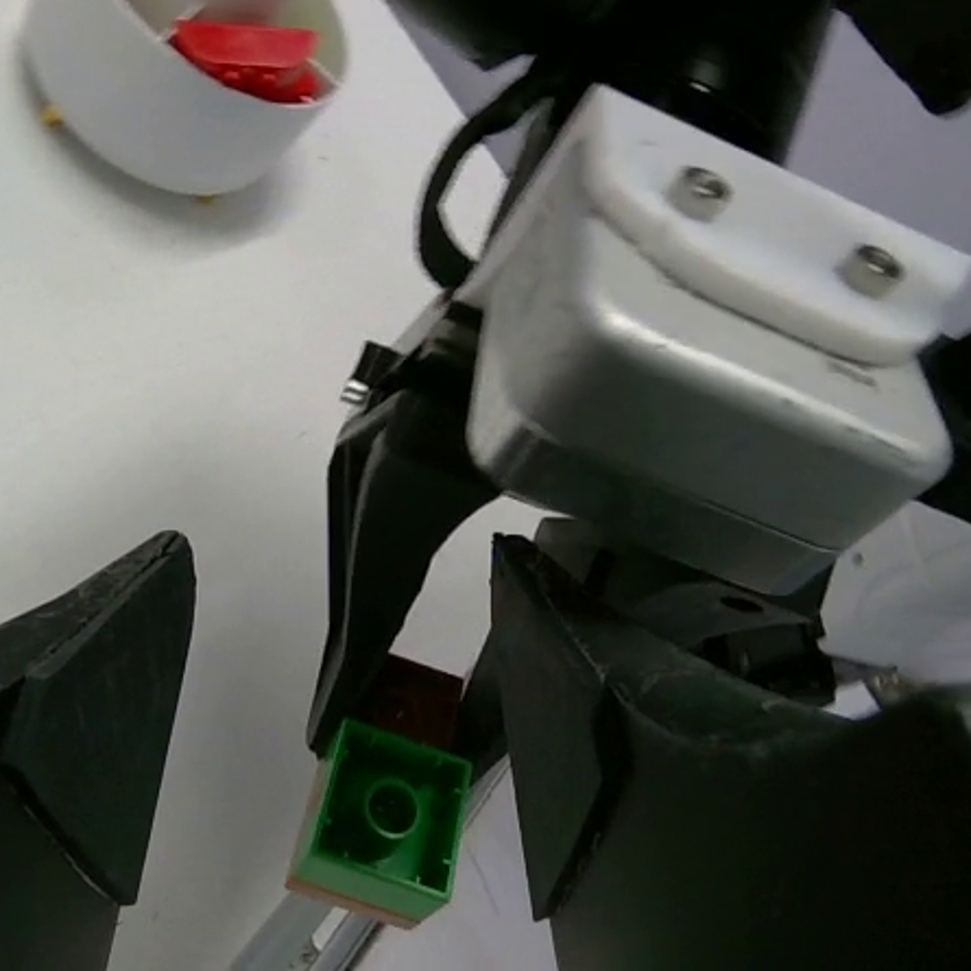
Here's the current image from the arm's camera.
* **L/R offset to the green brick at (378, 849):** 0.008m to the right
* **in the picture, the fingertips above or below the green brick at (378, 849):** above
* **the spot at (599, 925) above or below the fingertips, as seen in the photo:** below
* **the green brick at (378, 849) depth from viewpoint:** 0.191m
